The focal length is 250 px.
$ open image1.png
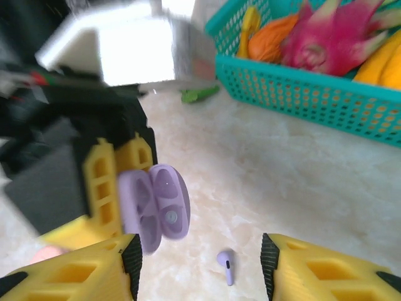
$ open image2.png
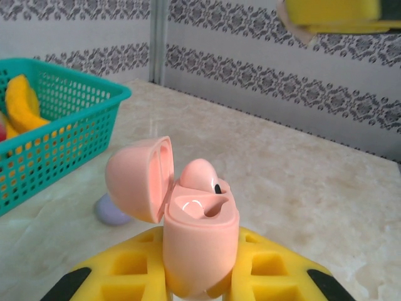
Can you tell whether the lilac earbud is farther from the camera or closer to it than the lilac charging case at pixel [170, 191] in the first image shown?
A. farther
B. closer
A.
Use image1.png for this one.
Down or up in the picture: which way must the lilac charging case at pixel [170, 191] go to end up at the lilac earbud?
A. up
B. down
B.
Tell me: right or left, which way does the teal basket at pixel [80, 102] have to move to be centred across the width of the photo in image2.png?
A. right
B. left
A.
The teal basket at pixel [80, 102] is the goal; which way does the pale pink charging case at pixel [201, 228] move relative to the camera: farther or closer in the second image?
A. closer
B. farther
B.
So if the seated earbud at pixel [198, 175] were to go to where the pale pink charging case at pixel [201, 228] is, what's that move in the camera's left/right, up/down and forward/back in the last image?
0.1cm to the right, 1.0cm down and 2.7cm back.
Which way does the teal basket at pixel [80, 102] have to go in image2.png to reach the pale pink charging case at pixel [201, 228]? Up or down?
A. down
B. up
A.
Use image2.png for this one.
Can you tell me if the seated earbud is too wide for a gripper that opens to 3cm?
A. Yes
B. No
B.
